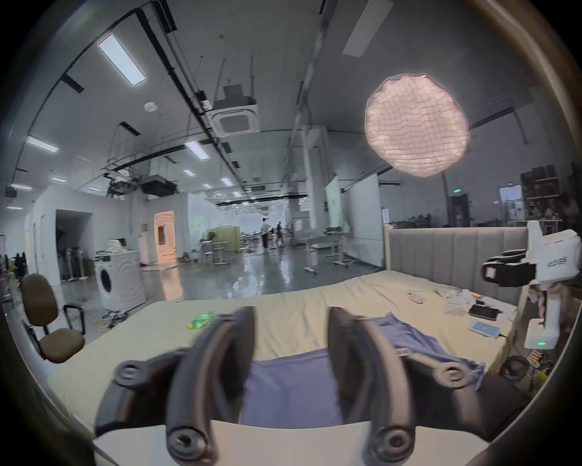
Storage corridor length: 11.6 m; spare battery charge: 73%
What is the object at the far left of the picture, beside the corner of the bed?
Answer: It is a brown office chair with black armrests.
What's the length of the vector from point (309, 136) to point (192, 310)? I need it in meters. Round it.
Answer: About 4.9m.
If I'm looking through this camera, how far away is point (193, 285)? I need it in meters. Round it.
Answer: About 3.3m.
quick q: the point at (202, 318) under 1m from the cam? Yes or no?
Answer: Yes.
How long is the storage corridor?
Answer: 11.6 m
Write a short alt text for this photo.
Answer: Robot gripper over a bed in a large open workspace
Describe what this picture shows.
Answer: A wide-angle view past dark gripper fingers shows a bed with a pale yellow cover and a bluish-purple cloth on it, in a large industrial-style room with a chair, a white washing machine and people in the distance.
